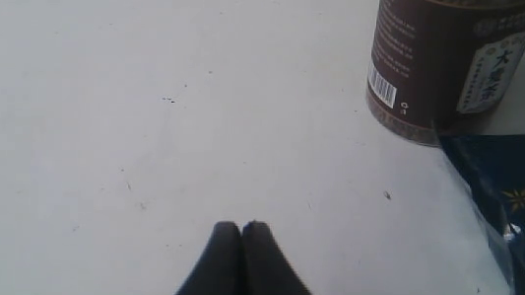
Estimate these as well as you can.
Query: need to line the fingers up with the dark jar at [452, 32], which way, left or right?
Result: Right, as far as I can tell.
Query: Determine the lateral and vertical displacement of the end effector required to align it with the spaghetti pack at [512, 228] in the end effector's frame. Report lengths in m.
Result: The sideways and vertical offset from the gripper's axis to the spaghetti pack at [512, 228] is 0.118 m to the right and 0.042 m down.
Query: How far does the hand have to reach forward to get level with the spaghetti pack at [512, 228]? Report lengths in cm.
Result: 8.1 cm more.
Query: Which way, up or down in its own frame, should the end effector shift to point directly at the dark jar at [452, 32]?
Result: To aim directly at the dark jar at [452, 32], the end effector must shift, in its own frame, up.
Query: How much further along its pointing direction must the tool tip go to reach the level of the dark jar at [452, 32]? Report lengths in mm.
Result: Approx. 117 mm.
